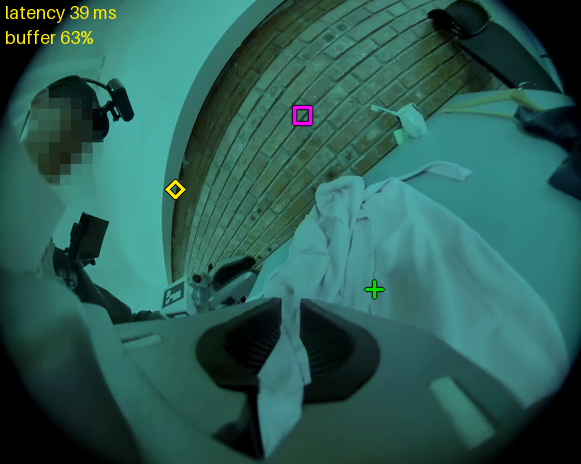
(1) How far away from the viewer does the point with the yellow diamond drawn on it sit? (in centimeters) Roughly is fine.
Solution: 61
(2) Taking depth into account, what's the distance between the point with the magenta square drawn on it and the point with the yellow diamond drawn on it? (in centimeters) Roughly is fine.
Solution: 74
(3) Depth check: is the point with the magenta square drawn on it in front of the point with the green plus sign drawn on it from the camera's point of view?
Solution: No
